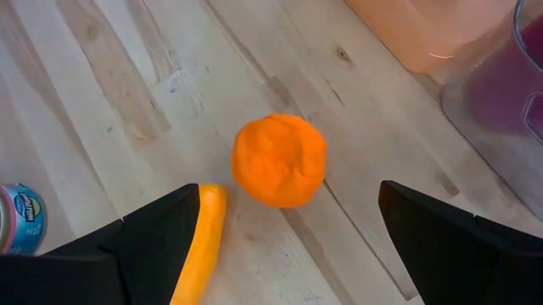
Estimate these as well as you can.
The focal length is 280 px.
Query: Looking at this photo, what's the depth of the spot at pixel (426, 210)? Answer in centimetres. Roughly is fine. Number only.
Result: 8
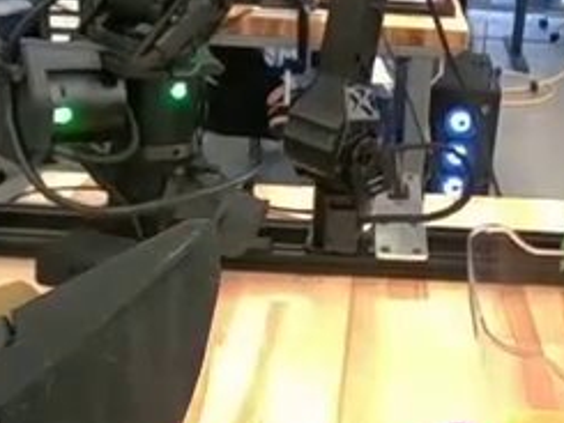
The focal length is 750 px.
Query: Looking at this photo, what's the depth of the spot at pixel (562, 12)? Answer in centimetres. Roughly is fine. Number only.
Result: 431
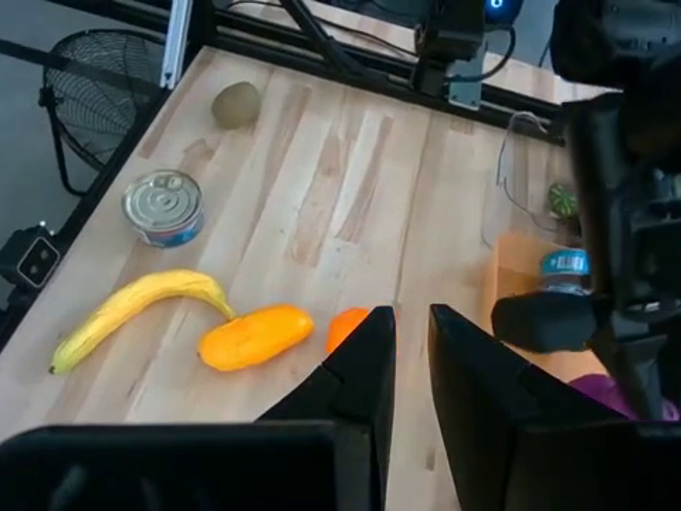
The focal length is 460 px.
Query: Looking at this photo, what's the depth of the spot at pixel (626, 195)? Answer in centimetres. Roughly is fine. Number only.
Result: 25
